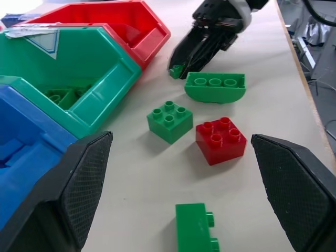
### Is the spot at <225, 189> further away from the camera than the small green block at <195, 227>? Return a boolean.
True

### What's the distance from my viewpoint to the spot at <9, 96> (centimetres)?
~13.9 centimetres.

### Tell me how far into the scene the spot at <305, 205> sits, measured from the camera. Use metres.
~0.065 metres.

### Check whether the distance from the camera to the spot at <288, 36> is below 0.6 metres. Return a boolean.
True

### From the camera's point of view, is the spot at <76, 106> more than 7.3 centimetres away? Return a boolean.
True

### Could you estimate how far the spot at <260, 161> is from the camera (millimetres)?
~96 millimetres.

